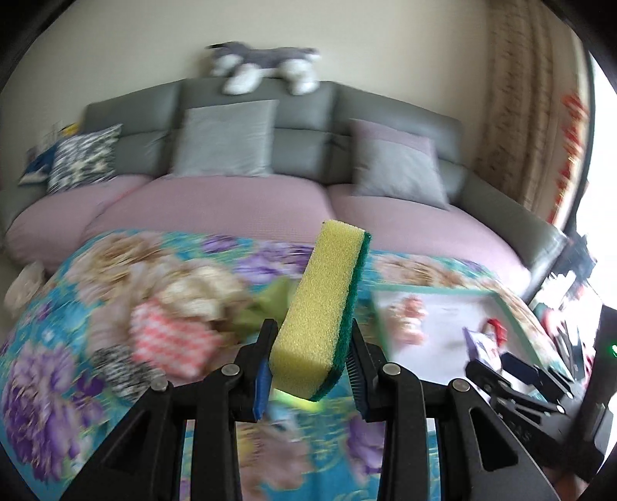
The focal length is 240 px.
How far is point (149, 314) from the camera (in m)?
0.227
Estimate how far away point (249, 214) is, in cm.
55.4
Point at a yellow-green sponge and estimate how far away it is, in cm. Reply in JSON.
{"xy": [311, 345], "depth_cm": 8.7}
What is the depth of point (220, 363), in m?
0.237
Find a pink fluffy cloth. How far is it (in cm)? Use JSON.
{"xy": [178, 347], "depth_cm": 21.9}
